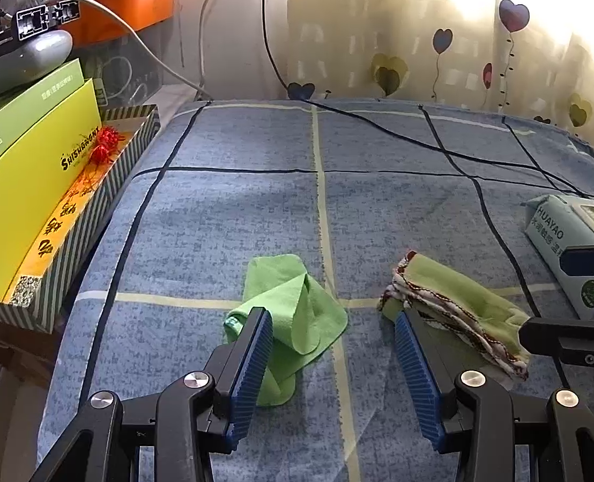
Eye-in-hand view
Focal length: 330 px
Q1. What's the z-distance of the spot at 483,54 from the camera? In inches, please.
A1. ~17.2 inches

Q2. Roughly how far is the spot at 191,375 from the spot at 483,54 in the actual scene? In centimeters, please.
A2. ~61.3 centimeters

